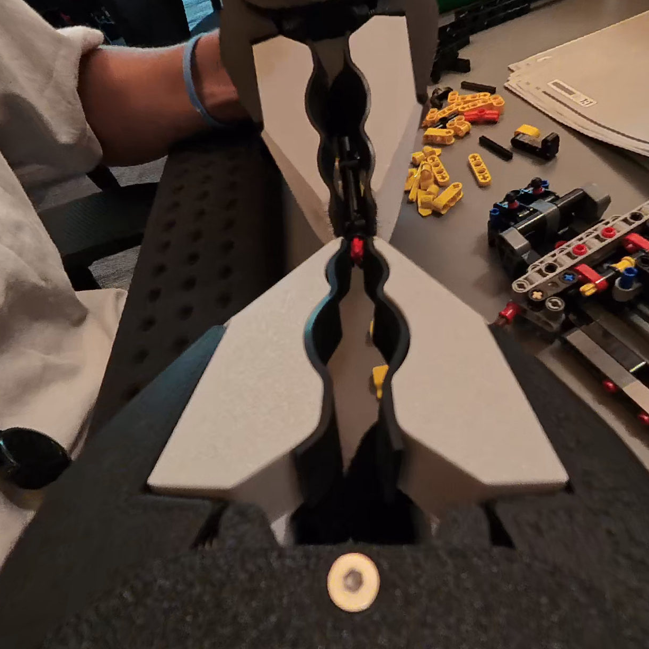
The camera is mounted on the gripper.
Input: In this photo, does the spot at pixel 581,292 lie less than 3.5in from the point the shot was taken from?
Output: No.
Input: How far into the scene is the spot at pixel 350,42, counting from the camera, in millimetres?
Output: 163mm.
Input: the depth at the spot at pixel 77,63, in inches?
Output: 12.4in.
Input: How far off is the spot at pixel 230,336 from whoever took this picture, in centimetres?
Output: 9.6cm.
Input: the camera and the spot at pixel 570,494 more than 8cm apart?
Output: No.
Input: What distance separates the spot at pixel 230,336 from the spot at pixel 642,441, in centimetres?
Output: 15.9cm.
